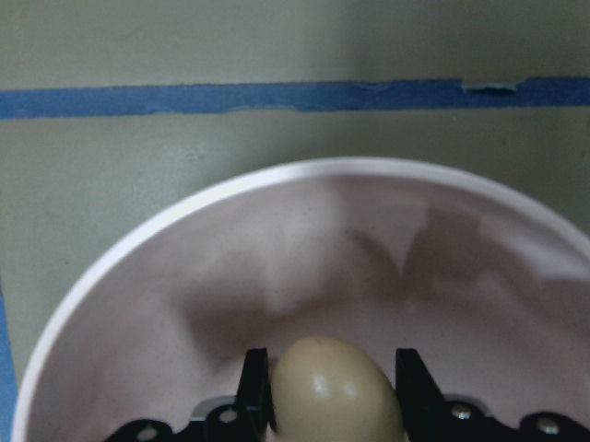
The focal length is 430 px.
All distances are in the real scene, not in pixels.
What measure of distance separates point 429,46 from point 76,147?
12.7 centimetres

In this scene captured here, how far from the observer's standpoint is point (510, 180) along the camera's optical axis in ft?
0.501

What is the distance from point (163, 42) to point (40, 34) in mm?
42

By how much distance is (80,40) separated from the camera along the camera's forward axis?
14.4cm

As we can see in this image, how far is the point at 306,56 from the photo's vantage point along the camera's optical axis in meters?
0.145

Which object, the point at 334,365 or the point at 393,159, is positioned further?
the point at 393,159

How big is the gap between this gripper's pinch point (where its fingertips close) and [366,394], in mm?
36

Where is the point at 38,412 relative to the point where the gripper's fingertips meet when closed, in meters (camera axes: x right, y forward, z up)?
(-0.112, 0.003, -0.015)

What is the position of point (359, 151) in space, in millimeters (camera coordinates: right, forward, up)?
(22, 151, 25)

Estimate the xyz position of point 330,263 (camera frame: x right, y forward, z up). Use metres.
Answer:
(0.012, 0.150, -0.015)

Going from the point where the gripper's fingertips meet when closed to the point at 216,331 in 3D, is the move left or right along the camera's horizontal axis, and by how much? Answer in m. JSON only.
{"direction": "left", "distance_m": 0.042}

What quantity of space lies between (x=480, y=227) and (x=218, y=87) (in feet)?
0.341

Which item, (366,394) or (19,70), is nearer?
(366,394)

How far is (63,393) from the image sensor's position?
0.519 ft

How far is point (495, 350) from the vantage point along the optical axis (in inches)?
6.29

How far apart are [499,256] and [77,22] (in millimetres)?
167

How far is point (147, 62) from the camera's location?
0.478 ft

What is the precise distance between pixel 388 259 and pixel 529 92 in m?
0.076

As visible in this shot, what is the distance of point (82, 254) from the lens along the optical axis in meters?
0.158

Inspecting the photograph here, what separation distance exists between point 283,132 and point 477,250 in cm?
8.1

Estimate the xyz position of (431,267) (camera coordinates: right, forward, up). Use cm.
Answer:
(4.8, 15.2, -1.6)

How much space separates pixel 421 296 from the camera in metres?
0.154

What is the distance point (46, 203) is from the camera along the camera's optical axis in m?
0.154

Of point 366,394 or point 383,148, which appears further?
point 383,148
